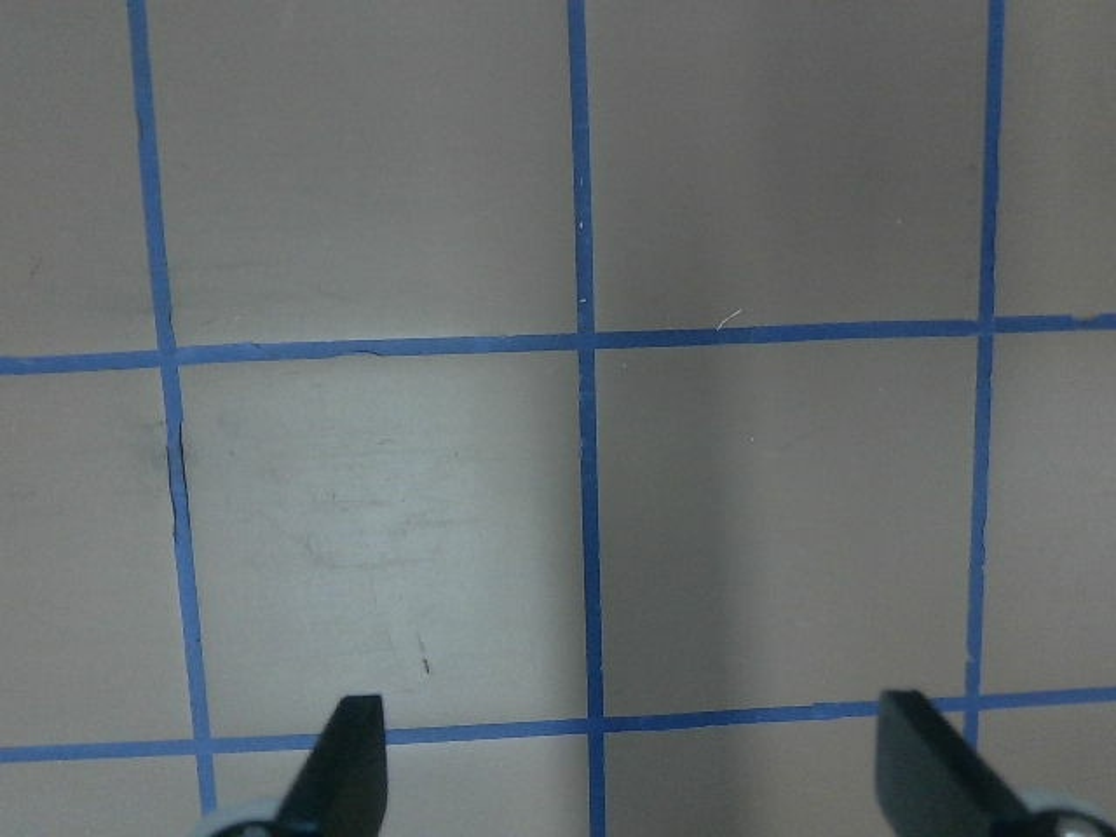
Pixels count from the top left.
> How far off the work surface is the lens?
47.6 cm.
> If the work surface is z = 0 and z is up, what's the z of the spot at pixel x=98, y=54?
0.0 cm.
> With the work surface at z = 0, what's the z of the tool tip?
32.5 cm.
